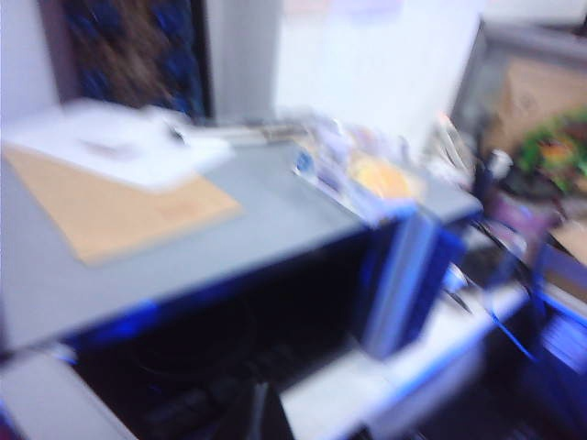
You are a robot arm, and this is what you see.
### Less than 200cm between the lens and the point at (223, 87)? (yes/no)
yes

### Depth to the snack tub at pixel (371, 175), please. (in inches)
15.7in

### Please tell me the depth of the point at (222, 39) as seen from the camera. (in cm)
82.6cm

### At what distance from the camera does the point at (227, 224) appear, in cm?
37.3cm

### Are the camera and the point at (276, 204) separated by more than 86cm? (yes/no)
no

